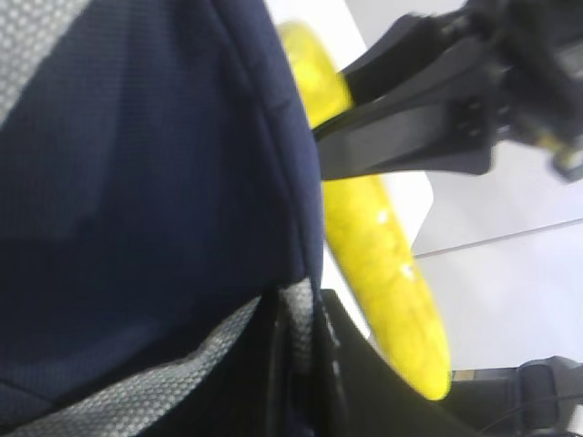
I want to know how far the spot at [240, 401] is from the camera.
[1] 6.9 centimeters [2] 3.9 centimeters [3] 12.2 centimeters
Answer: 1
When you look at this picture and think about how far things are from the camera, which would you say is nearer, the spot at [520, 197] or the spot at [305, 15]?
[1] the spot at [520, 197] [2] the spot at [305, 15]
Answer: 2
What is the distance between the spot at [316, 15] and the spot at [305, 15], measured point to point?
[1] 2.9 centimeters [2] 1.7 centimeters [3] 5.1 centimeters [4] 8.8 centimeters
Answer: 1
camera to the spot at [536, 268] distance pls
[1] 18.2 centimeters [2] 38.0 centimeters [3] 79.1 centimeters [4] 164.8 centimeters
Answer: 3
Which is more close to camera, the spot at [432, 228] or the spot at [316, 15]?
[1] the spot at [432, 228] [2] the spot at [316, 15]
Answer: 2
